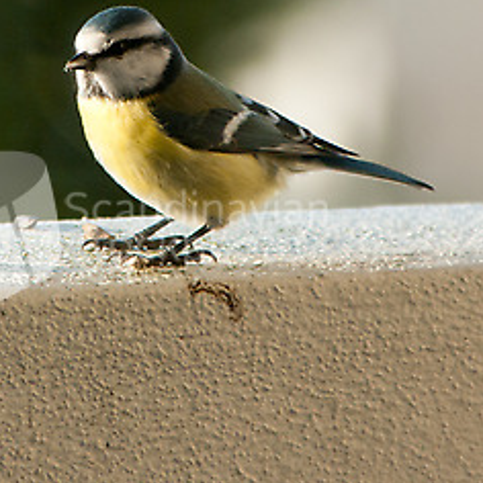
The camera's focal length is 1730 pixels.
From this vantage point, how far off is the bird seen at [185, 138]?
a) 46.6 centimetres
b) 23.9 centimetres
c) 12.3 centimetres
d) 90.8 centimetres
a
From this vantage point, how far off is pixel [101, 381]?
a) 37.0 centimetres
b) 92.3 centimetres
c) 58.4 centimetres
a
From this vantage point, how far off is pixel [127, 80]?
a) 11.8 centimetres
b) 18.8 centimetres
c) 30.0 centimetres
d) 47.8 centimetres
d
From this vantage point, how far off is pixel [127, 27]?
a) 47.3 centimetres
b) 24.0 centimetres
a
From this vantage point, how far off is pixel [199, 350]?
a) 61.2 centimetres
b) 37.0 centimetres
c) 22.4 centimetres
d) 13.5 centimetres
b
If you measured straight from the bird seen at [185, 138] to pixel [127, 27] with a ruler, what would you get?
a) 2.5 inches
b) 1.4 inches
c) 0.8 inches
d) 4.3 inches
b
